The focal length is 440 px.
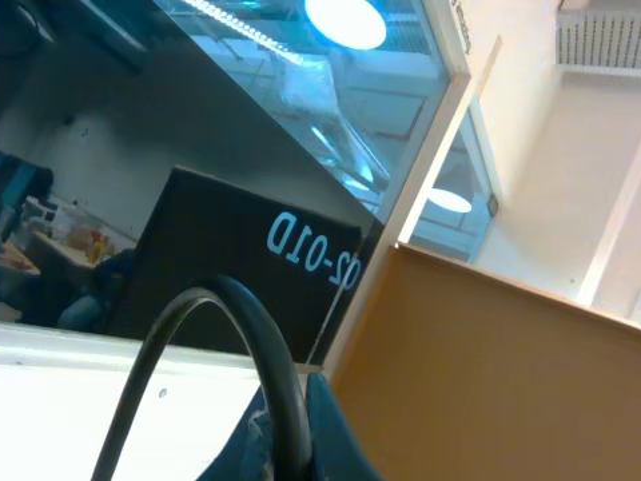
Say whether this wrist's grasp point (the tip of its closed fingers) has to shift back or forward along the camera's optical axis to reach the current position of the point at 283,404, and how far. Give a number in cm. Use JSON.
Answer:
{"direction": "back", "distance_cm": 2.6}

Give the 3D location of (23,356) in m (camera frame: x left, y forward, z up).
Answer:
(0.349, 0.492, -0.136)

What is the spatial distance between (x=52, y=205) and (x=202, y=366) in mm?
372

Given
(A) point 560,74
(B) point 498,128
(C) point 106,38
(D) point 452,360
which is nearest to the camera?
(C) point 106,38

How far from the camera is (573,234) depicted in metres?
1.933

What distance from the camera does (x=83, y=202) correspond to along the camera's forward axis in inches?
21.00

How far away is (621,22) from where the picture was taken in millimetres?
1742

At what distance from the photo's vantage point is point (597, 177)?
1.950m

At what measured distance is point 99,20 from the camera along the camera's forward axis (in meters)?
0.490

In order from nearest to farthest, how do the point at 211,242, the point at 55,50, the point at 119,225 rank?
1. the point at 55,50
2. the point at 119,225
3. the point at 211,242

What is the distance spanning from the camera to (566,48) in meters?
1.957

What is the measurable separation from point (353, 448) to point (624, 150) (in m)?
2.323

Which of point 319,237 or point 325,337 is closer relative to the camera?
point 319,237

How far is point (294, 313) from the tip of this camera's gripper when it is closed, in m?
0.908

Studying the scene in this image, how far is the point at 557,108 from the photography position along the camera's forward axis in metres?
2.100

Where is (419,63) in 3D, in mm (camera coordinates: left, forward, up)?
(-258, 1134, 460)

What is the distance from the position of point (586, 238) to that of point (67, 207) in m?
2.015

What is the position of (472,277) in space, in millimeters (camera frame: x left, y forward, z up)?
(-360, 1045, -88)

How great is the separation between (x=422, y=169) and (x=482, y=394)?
0.608 metres

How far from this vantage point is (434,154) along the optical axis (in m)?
1.230

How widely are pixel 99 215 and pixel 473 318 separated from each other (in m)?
0.818

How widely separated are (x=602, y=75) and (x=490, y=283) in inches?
64.53

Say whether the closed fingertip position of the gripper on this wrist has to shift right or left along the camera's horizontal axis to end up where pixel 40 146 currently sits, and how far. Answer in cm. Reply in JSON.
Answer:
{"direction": "left", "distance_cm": 31.3}

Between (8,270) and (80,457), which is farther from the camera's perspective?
(80,457)

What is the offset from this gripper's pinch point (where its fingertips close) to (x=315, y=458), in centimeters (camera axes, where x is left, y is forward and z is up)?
(-0.4, -3.4, 0.3)

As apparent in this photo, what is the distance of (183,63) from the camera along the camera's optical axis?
0.592 metres

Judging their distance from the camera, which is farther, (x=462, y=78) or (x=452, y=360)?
(x=462, y=78)
